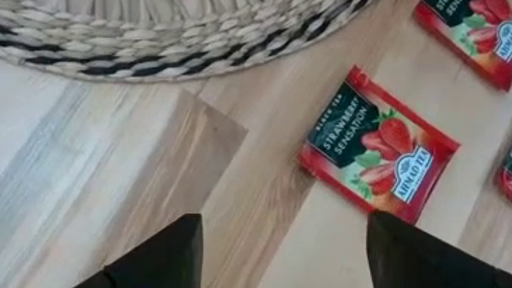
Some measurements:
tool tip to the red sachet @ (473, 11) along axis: 7.5 inches.
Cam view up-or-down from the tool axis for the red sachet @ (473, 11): Up.
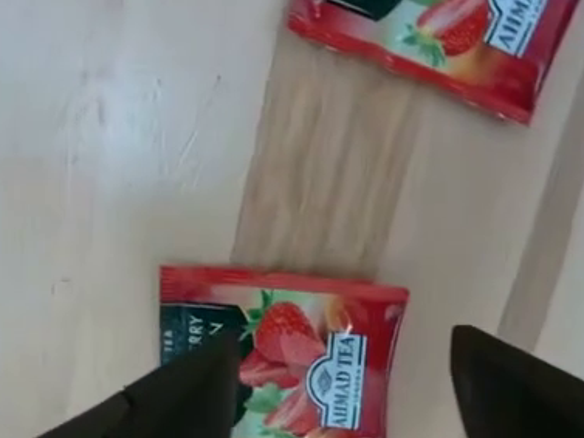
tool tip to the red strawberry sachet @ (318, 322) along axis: 1.9 inches.
